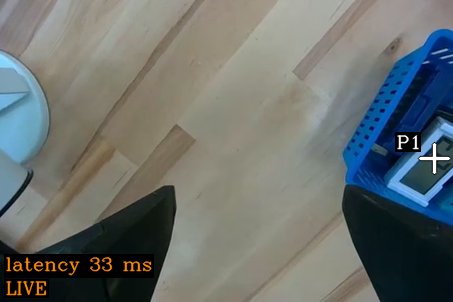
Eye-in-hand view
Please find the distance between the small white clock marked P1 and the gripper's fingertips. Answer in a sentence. From the fingertips, the distance to the small white clock marked P1 comes to 16.9 cm.
